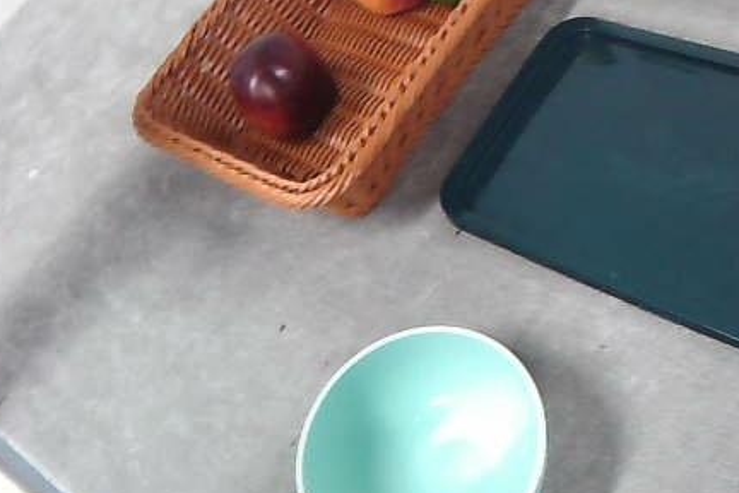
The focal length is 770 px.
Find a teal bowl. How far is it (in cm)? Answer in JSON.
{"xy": [421, 447], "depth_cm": 40.4}
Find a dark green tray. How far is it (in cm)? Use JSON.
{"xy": [724, 190], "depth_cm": 41.3}
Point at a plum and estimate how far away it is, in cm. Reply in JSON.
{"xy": [283, 83], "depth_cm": 48.7}
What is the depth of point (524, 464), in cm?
36.9
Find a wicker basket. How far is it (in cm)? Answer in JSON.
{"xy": [354, 166], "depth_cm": 42.7}
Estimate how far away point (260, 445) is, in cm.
43.9
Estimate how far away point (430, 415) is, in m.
0.406
